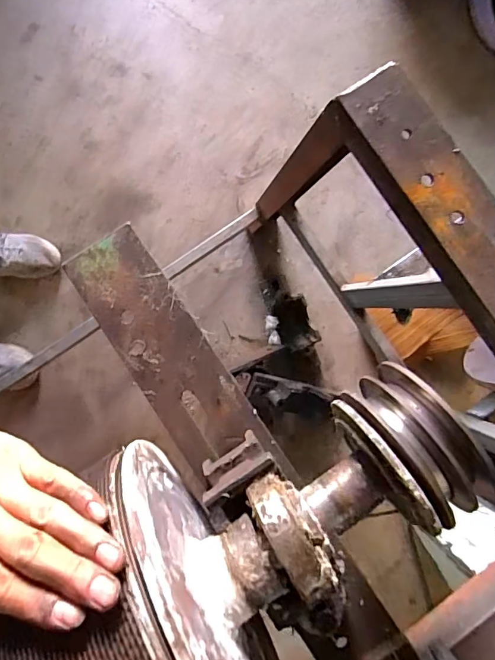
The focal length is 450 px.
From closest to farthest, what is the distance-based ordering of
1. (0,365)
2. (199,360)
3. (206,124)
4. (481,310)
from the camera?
(199,360), (481,310), (0,365), (206,124)

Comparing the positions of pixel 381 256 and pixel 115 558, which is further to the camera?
pixel 381 256

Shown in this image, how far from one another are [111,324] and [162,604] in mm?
237

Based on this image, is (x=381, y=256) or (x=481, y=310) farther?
(x=381, y=256)

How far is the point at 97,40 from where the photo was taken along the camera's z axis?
104.5 centimetres

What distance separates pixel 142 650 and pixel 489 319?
418 mm

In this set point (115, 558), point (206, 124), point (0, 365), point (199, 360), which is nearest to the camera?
point (115, 558)

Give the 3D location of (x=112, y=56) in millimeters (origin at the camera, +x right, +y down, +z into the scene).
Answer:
(-357, -727, 1063)

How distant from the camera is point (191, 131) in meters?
1.12

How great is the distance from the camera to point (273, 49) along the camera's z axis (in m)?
1.14

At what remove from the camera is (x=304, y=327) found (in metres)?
1.15

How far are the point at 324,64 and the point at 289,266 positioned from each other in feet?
1.86

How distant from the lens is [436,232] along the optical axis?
1.534 feet

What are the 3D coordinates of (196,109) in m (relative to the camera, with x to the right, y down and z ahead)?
(-0.138, -0.593, 1.115)

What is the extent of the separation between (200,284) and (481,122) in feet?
2.83

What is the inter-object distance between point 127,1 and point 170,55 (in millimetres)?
183

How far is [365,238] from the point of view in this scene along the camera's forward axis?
117.3cm

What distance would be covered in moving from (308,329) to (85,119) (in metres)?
0.78

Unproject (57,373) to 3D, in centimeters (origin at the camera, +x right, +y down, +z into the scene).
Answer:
(-46.0, 9.7, 107.3)

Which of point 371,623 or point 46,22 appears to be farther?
point 46,22

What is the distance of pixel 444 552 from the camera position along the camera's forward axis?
2.708ft

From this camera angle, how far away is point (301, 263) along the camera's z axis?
1.17 m

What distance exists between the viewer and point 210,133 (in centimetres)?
113.1
